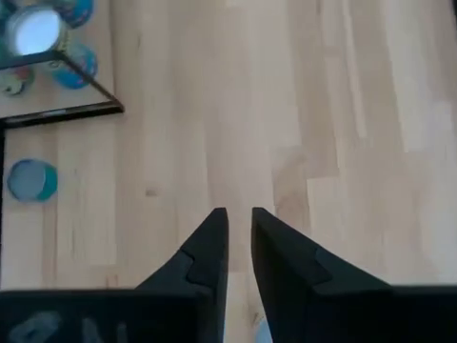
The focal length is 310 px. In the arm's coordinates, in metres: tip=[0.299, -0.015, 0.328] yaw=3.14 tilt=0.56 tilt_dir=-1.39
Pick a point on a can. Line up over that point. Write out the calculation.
Can: at (37, 33)
Spot straight below the gripper: (245, 226)
Gap right in the picture ≈ -0.239 m
Gap up in the picture ≈ 0.225 m
Picture right, in the arm's axes = (cos(yaw), sin(yaw)) = (cos(3.14), sin(3.14)) = (-1.000, 0.002)
Picture up, in the arm's axes = (-sin(yaw), cos(yaw)) = (-0.002, -1.000)
Move = gap right × picture right + gap up × picture up = -0.239 × (-1.000, 0.002) + 0.225 × (-0.002, -1.000) = (0.239, -0.225) m
Target = tip + move = (0.299, -0.015) + (0.239, -0.225) = (0.538, -0.240) m
Distance to move = √(0.239² + (-0.225)²) = 0.328 m
Lined up already (within 0.02 m)? 0.328 ≥ 0.02, so no
